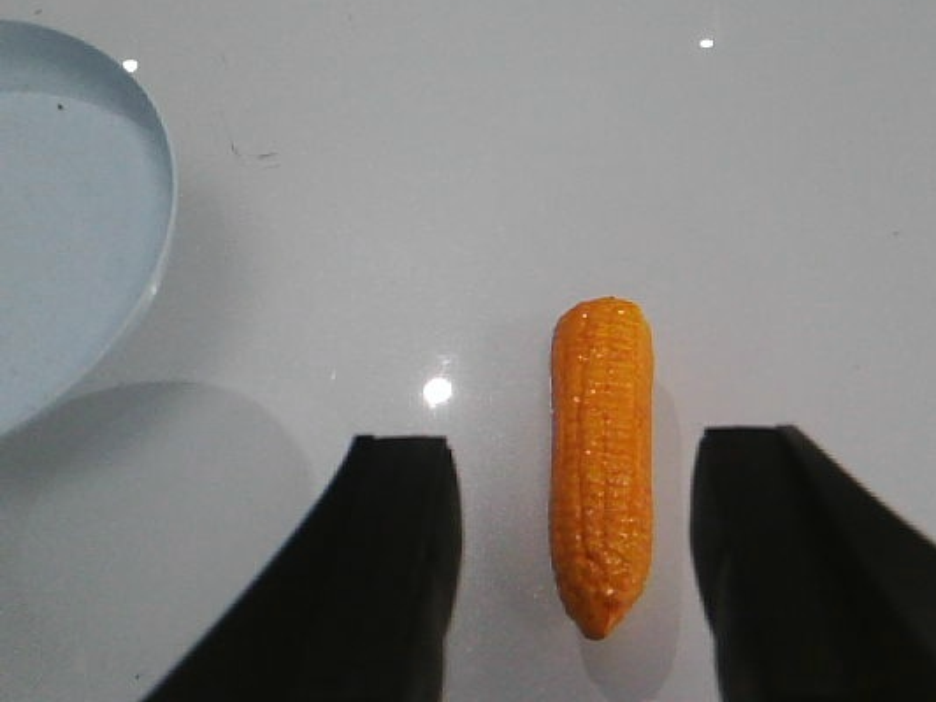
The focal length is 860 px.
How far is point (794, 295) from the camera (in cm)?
41.6
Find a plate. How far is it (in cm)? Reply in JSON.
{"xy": [88, 165], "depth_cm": 33.5}
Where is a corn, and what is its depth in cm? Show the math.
Location: (603, 341)
Opposite edges: (601, 299), (601, 637)
Size in pixels = 637 - 299 = 338 px
True size ≈ 13.5 cm
Depth = focal length * true size / size in pixels = 860 * 13.5 / 338 = 34.3 cm
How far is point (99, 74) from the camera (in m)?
0.34
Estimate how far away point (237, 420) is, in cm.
39.3
